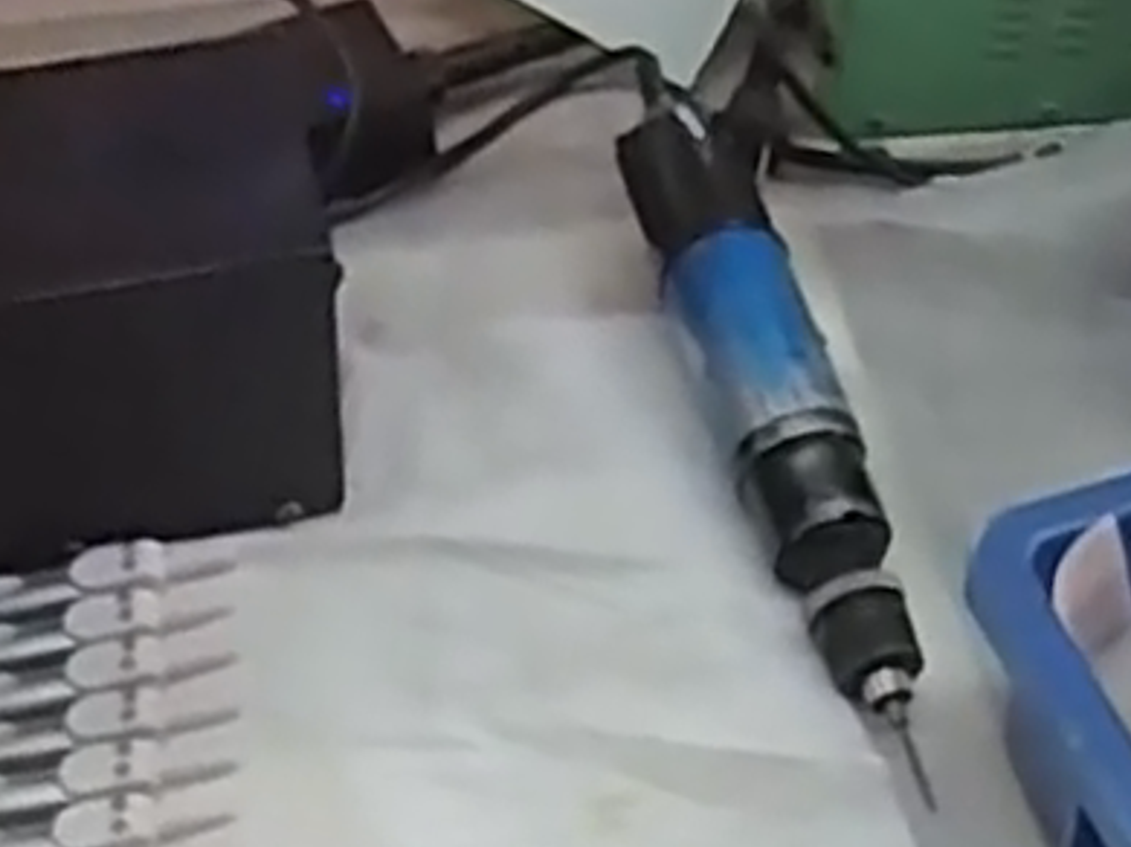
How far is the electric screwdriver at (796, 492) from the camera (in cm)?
53.0
